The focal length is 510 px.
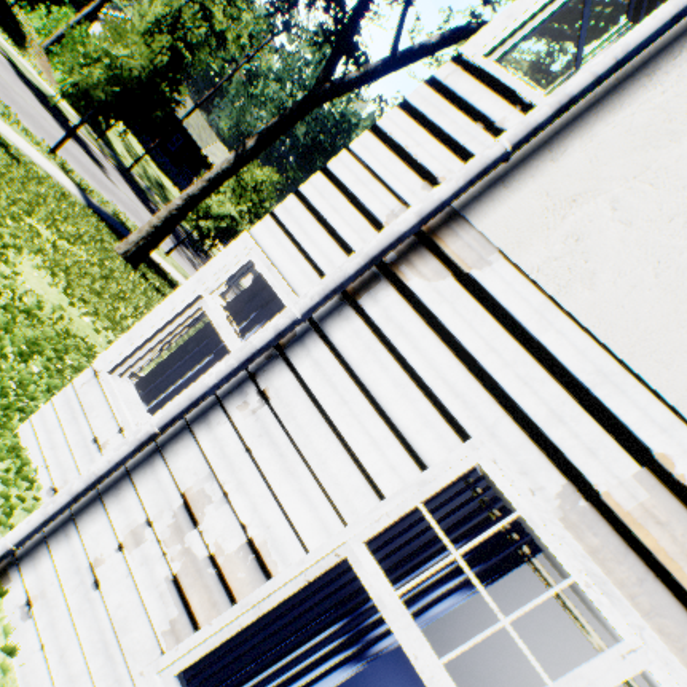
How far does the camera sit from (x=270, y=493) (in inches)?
99.8

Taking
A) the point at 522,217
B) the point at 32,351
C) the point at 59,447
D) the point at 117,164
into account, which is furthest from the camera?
the point at 117,164

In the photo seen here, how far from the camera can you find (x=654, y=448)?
218 centimetres

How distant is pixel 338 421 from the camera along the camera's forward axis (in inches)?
102

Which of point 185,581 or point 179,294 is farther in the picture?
point 179,294

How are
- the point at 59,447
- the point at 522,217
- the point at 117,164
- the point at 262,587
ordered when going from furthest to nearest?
the point at 117,164 > the point at 59,447 > the point at 522,217 > the point at 262,587

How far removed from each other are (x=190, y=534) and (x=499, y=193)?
2390mm

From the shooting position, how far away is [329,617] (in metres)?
2.47

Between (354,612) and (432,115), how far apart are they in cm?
323

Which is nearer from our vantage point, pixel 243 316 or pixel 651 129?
pixel 651 129

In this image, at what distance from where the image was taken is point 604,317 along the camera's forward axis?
243 centimetres

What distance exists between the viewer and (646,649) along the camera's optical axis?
1927mm

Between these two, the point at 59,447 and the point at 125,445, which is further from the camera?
the point at 59,447

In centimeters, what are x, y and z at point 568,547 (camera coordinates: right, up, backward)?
(89, -83, -211)

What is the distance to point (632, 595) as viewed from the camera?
201 cm

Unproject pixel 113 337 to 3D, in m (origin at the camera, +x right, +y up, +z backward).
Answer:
(-3.90, 0.10, -8.25)

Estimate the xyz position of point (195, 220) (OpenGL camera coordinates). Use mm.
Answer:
(-7047, 5656, -23838)

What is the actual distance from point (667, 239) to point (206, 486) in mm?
2464

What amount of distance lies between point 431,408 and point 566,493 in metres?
0.66

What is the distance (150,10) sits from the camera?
16.5 m

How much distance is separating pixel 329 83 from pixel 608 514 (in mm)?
15199

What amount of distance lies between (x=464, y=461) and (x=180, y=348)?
102 inches

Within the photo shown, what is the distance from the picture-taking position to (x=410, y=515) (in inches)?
101
